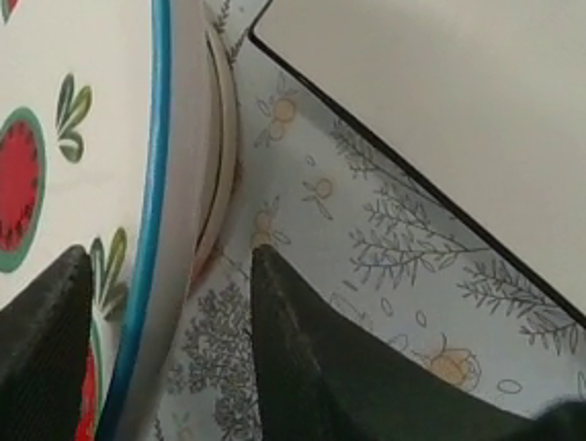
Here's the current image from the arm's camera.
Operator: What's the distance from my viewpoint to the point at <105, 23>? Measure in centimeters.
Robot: 16.7 cm
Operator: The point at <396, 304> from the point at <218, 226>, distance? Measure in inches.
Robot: 3.8 in
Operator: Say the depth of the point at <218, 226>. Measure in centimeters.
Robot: 37.6 cm
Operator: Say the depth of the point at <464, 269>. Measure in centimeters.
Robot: 30.4 cm
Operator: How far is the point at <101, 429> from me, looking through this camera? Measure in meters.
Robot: 0.120 m
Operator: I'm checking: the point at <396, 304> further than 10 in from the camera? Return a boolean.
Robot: true
